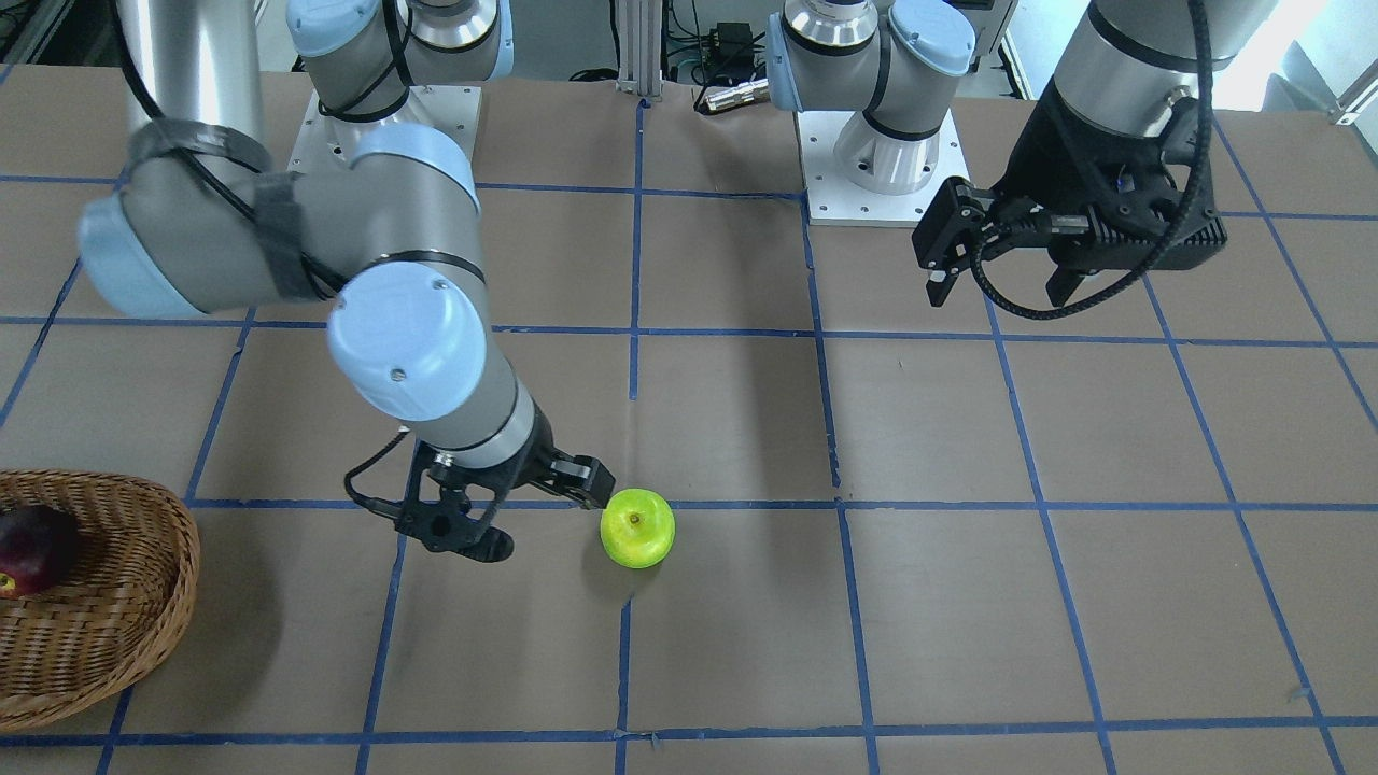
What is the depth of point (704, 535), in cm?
83.7
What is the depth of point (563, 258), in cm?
102.7
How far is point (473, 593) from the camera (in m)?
0.797
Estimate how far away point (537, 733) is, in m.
0.731
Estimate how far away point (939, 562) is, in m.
0.836
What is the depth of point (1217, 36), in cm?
34.0
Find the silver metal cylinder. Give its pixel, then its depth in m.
(743, 93), 1.179 m
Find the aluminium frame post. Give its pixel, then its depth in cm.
(640, 22), 109.0 cm
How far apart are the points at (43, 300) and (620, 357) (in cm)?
73.2
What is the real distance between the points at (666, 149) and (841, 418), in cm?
51.2
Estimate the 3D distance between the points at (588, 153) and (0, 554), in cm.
82.6
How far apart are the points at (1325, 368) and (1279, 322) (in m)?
0.082
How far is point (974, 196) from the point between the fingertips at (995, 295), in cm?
11.6
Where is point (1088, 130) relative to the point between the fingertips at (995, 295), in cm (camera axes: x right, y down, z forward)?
-1.5, -6.6, -15.9
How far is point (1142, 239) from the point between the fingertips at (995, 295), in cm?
18.0
